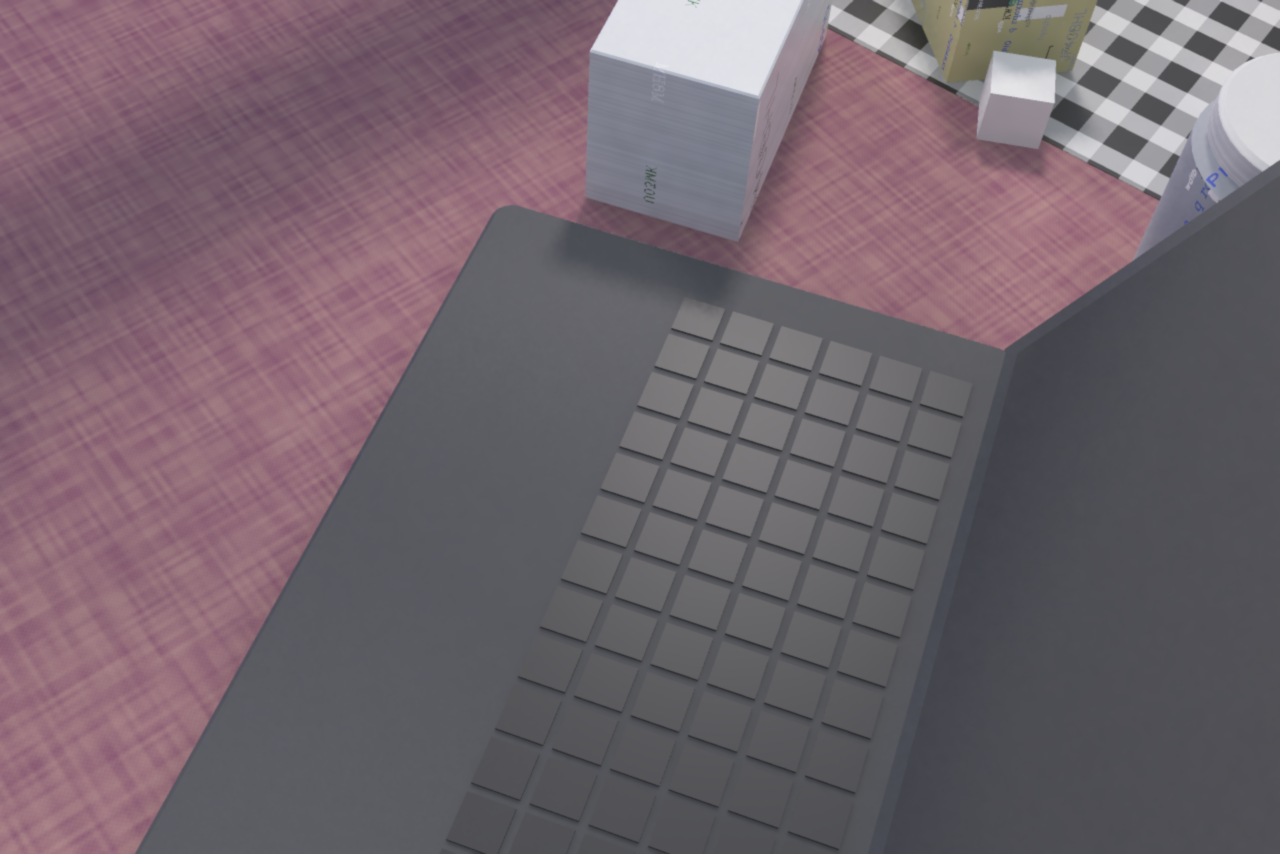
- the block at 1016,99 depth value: 64.9 centimeters.
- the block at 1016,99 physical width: 2.9 centimeters.
